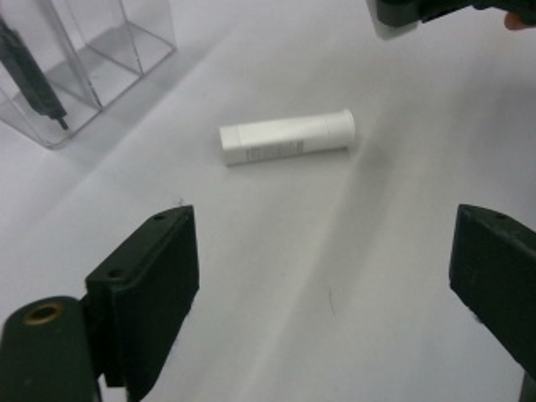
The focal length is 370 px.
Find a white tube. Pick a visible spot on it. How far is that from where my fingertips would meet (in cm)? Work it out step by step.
Where the fingertips would meet: pixel (327, 225), depth ≈ 11.4 cm
White tube: pixel (287, 136), depth ≈ 23.7 cm
Forward = object depth - fingertip depth = 23.7 - 11.4 = 12.3 cm
Right of the fingertips ≈ -1.6 cm
Down from the fingertips ≈ -5.0 cm
Distance = sqrt(forward^2 + right^2 + down^2) = sqrt(12.3^2 + (-1.6)^2 + (-5.0)^2) = 13.4 cm
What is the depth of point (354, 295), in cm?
21.2
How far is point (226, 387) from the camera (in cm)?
18.2
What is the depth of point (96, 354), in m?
0.064
